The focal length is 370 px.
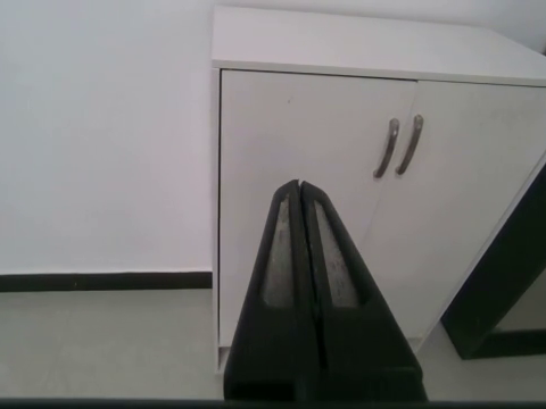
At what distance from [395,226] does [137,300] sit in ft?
2.726

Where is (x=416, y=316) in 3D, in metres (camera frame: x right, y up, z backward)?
(0.360, -0.281, -0.932)

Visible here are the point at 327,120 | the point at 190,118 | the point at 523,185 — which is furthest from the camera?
the point at 190,118

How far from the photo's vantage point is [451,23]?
30.80 inches

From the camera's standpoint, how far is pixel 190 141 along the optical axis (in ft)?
2.875

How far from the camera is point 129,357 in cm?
102.4

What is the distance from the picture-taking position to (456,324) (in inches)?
44.75

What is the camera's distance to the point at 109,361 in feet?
3.317

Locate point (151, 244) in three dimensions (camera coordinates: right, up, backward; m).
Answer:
(-0.352, -0.117, -1.077)

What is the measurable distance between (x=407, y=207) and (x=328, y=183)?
172mm

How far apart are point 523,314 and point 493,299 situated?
0.090m

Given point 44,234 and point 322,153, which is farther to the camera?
point 44,234

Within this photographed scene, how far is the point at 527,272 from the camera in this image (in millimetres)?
881

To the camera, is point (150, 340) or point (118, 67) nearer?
point (118, 67)

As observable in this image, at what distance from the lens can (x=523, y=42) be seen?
0.829 meters

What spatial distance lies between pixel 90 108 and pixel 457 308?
3.727 ft

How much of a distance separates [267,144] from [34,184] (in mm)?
682

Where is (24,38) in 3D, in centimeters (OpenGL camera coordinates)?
(-47.3, 31.7, -70.4)

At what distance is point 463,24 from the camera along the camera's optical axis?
0.787m

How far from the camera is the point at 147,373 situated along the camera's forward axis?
39.39 inches

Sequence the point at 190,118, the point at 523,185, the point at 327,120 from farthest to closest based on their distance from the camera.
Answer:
the point at 190,118 > the point at 523,185 > the point at 327,120

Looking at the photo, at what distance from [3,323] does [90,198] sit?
1.578ft

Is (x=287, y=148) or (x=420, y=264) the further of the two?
(x=420, y=264)
